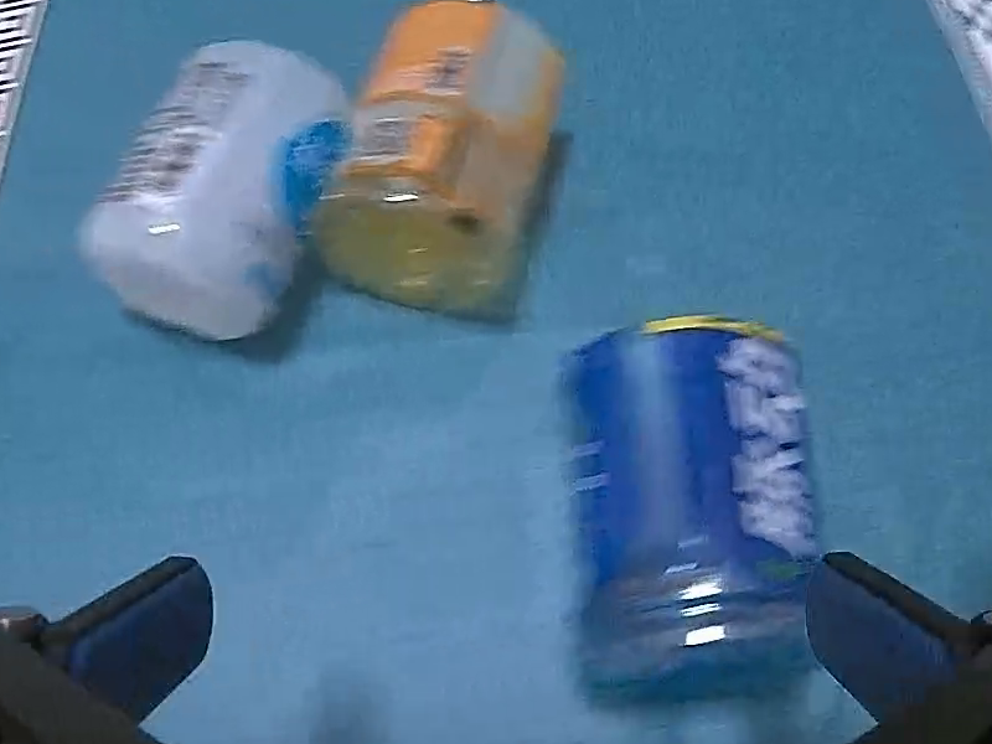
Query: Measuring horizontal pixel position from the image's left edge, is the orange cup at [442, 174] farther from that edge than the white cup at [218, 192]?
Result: Yes.
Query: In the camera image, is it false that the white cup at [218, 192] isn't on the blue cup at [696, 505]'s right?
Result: No.
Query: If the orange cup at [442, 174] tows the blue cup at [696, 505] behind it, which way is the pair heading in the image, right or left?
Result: Left.
